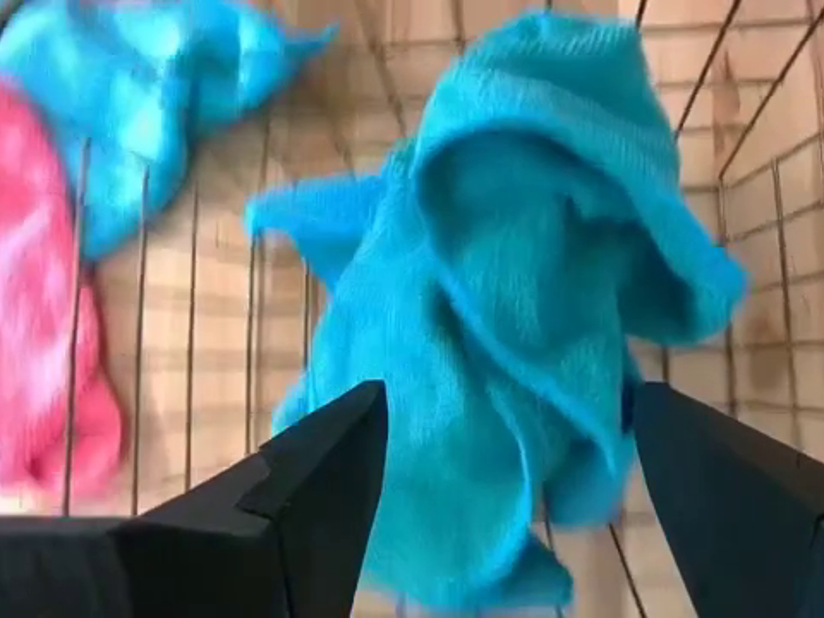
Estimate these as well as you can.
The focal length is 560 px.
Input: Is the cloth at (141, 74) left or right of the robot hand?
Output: Left!
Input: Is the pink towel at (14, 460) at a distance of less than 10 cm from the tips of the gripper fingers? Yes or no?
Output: no
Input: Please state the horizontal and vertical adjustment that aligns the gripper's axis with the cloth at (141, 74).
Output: The gripper should go 17.8 cm to the left and 7.4 cm up.
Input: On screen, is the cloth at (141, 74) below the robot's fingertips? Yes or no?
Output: No.
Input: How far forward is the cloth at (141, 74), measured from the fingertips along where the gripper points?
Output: About 21.0 cm, forward only.
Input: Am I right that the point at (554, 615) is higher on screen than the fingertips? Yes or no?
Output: No.
